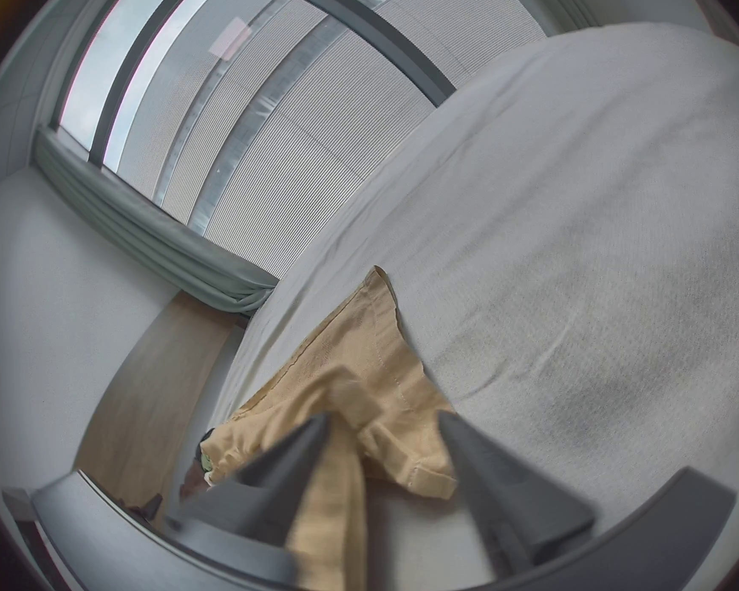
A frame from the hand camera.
Query: Out of point (371, 221) and point (504, 346), which is closer in? Reply in plain English.
Result: It looks like point (504, 346) is nearer.
Query: In this picture, how far from the camera is point (550, 292)? Reply in plain English.
Result: Roughly 3.6 inches.
Query: Is point (421, 351) further back in the scene than point (556, 303)? (yes/no)
Result: Yes
Query: Point (559, 171) is how far from the camera? Reply in plain English.
Result: I'd say 4.6 inches.
Query: What distance separates point (550, 292) from point (556, 303)? Reply in plain English.
Result: I'd say 0.3 inches.
Query: what is distance of point (237, 283) to the camera
Reply in plain English.
Result: Estimated at 44.5 inches.
